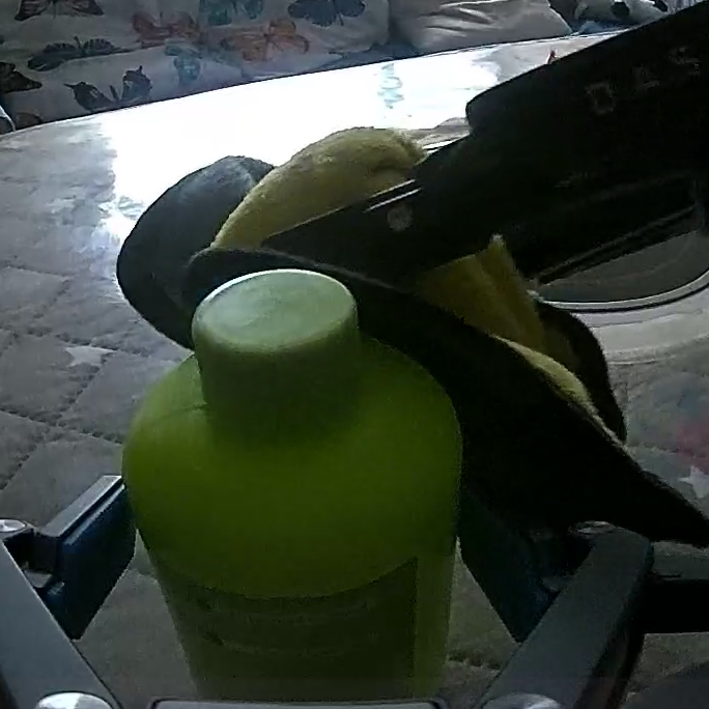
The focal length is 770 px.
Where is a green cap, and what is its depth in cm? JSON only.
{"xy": [280, 344], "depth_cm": 10.1}
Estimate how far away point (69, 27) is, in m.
1.653
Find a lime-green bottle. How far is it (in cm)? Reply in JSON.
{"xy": [291, 465], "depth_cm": 10.4}
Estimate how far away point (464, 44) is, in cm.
193.8
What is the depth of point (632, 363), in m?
0.296
